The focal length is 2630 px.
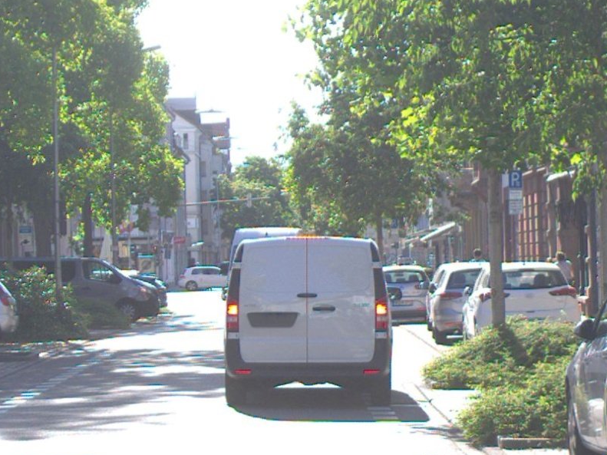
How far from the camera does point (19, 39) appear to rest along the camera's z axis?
171 ft

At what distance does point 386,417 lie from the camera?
26.7m

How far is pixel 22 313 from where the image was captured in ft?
175

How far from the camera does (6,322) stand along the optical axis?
53.4m

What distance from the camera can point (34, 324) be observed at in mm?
53414

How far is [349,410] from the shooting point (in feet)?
92.7

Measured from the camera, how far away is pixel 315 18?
3121 cm

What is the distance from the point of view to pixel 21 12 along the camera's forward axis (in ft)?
157

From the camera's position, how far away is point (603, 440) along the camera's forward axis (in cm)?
1891
